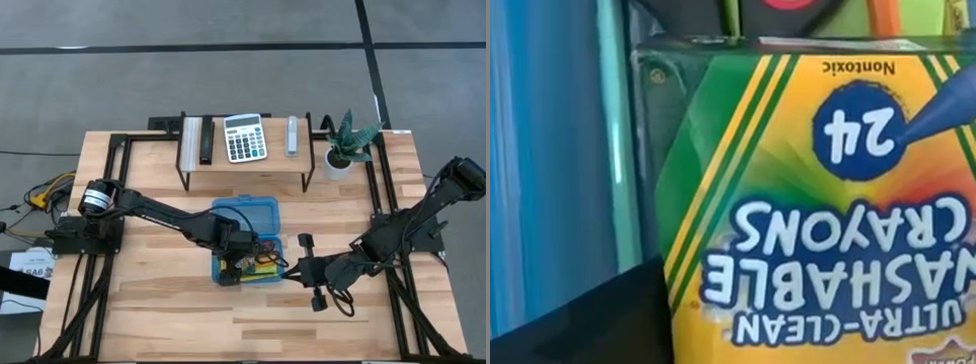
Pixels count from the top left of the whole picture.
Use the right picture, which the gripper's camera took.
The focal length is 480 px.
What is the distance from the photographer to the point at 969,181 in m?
0.08

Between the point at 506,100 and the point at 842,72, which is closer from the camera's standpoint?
the point at 842,72

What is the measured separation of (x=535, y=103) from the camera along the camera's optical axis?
0.15 m

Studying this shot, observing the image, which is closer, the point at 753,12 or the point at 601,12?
the point at 753,12

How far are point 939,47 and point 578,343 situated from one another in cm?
7.3

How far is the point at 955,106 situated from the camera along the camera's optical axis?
0.07m

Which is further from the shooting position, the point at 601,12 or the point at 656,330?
the point at 601,12

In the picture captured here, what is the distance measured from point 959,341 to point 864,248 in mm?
28

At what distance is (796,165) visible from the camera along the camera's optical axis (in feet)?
0.25

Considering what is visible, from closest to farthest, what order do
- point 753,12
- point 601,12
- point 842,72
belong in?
point 842,72 → point 753,12 → point 601,12

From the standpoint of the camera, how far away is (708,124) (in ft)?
0.25

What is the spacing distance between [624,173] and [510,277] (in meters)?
0.05

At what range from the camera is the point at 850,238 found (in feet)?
0.26

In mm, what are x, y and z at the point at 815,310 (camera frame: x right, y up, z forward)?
(15, -23, 84)

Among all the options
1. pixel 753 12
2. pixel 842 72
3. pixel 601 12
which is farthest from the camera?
pixel 601 12

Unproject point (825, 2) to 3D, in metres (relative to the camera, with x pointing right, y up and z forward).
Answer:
(0.023, 0.045, 0.118)

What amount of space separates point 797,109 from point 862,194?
0.02 meters

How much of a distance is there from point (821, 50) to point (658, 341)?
0.192 feet

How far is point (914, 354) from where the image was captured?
8.6 centimetres

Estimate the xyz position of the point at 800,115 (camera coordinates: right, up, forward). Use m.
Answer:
(0.011, 0.011, 0.075)

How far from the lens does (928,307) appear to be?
84mm

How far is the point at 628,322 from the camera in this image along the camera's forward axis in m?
0.08
